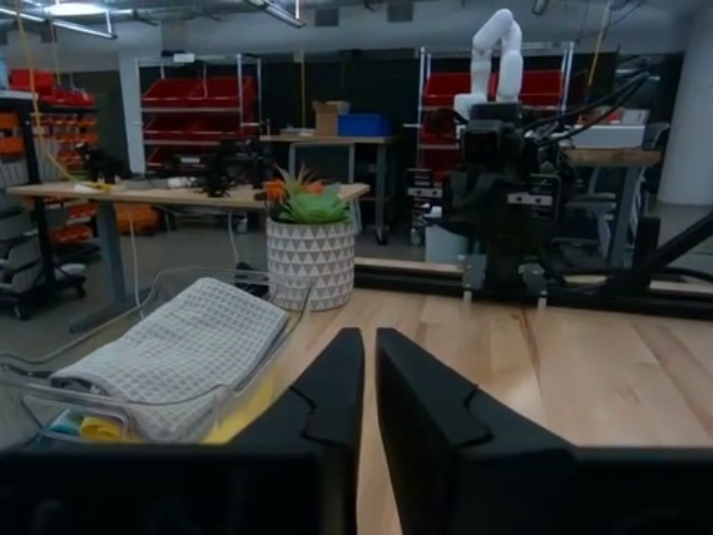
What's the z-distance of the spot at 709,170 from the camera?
181.9 inches

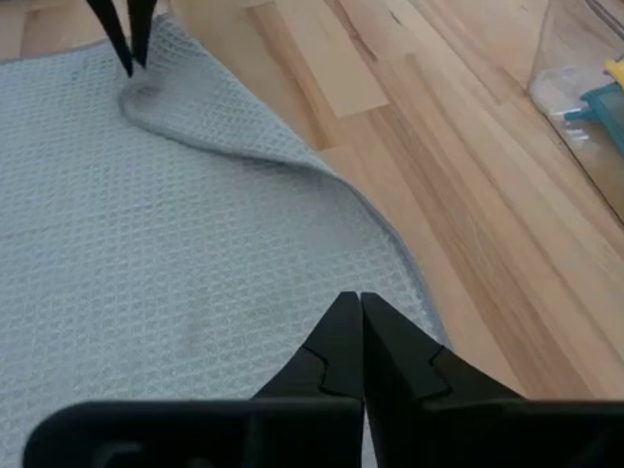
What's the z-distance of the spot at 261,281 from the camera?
9.4 inches

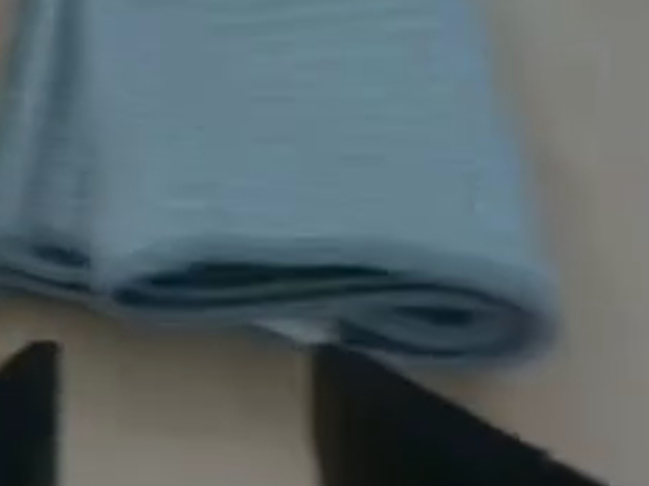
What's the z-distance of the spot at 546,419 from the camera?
7.7 inches

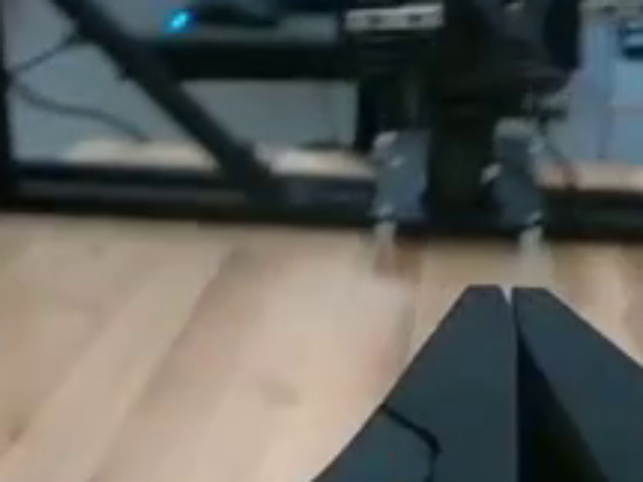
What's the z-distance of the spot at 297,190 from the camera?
29.9 inches

